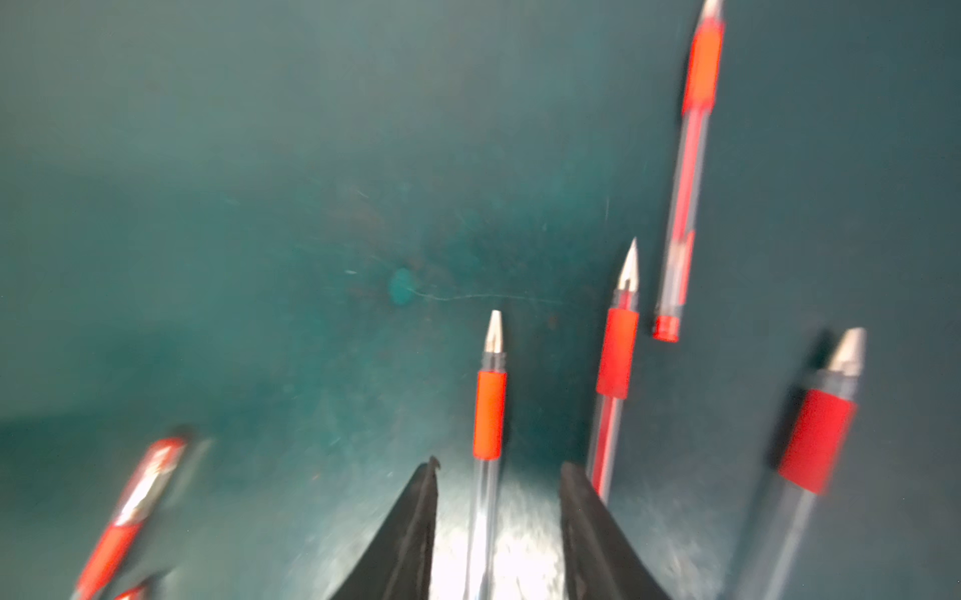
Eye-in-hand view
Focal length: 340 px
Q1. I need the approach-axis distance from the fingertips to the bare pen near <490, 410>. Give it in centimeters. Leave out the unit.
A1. 3.4

